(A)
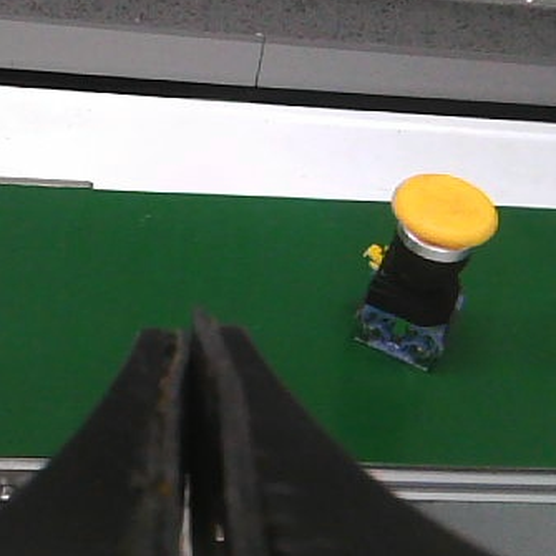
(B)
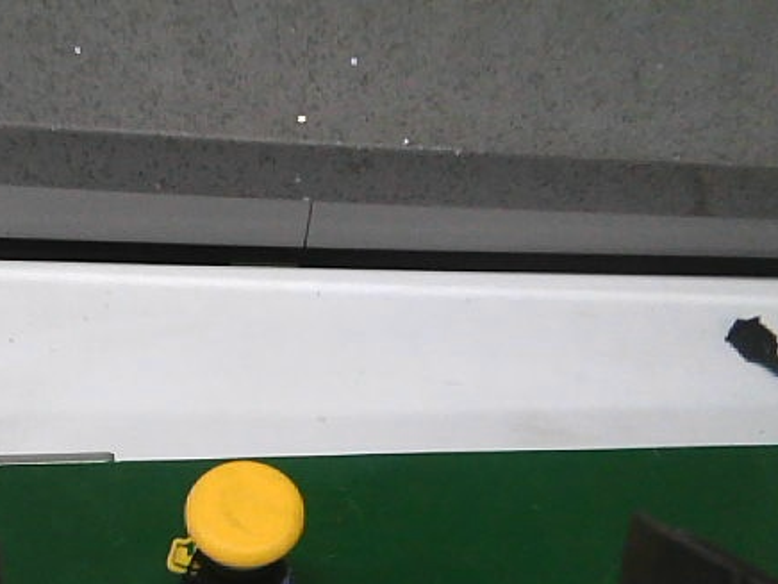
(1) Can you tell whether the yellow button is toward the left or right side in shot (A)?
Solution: Right
